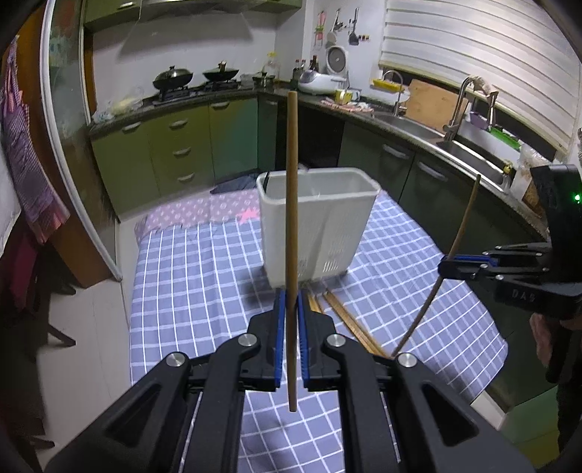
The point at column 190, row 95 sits 131.5 centimetres from the camera.
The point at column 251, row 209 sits 48.2 centimetres from the camera.
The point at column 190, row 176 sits 164.0 centimetres from the camera.
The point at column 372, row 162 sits 98.0 centimetres from the camera.
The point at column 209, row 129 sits 148.3 centimetres from the camera.
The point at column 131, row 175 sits 131.9 centimetres from the camera.
